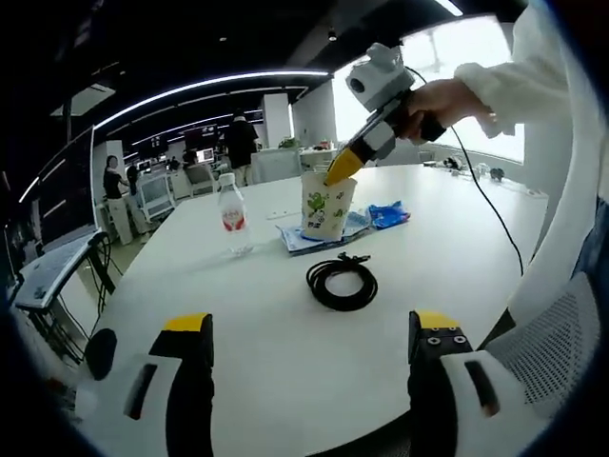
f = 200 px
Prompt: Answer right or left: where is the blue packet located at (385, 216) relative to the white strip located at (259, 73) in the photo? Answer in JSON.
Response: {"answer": "right"}

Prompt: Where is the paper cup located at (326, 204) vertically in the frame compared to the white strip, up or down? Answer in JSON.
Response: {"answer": "down"}

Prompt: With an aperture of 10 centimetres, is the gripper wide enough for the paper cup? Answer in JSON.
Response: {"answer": true}

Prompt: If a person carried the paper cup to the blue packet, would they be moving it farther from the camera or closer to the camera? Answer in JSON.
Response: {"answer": "farther"}

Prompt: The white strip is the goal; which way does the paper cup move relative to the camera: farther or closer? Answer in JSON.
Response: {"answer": "farther"}

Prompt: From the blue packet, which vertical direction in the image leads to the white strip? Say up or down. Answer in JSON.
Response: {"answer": "up"}

